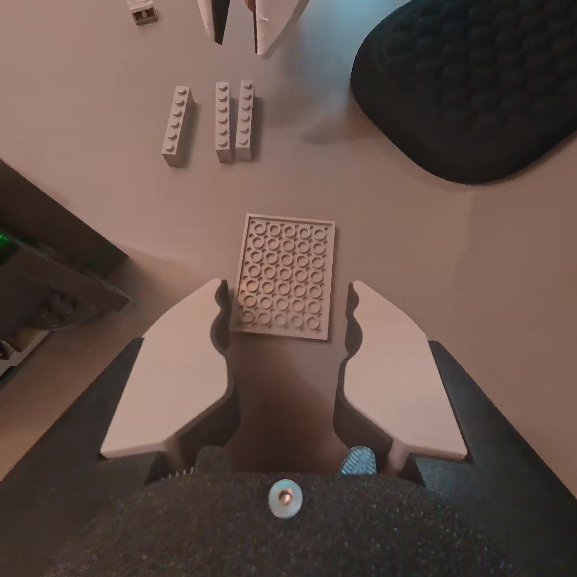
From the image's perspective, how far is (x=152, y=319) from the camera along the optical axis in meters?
0.145

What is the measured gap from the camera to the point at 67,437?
6.0cm

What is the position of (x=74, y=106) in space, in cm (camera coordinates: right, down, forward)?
(-13.3, -11.3, 18.5)

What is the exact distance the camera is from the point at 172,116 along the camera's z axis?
17.1cm

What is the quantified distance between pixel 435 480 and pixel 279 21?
17.1 cm

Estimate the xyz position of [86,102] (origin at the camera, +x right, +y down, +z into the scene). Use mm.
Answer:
(-127, -116, 186)

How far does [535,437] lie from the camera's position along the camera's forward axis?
12.8 cm

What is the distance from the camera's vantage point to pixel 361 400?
0.070 m

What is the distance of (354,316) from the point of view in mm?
101

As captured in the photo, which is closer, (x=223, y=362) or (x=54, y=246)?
(x=223, y=362)

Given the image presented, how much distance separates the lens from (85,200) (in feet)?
0.542

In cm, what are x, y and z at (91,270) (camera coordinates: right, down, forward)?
(-9.5, -0.8, 13.8)

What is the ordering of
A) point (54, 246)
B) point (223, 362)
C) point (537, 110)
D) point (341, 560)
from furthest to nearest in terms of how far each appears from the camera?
point (537, 110), point (54, 246), point (223, 362), point (341, 560)

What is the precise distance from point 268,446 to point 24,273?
11.2cm

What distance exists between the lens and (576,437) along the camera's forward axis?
0.418ft

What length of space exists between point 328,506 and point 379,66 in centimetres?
21.4

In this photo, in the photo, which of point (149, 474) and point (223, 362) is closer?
point (149, 474)

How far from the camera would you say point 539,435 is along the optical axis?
12.8 cm

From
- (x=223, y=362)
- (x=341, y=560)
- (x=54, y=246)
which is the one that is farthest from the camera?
(x=54, y=246)

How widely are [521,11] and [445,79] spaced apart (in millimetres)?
75

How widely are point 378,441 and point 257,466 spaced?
0.275 ft

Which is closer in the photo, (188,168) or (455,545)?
(455,545)

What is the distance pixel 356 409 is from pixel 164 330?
0.209 ft
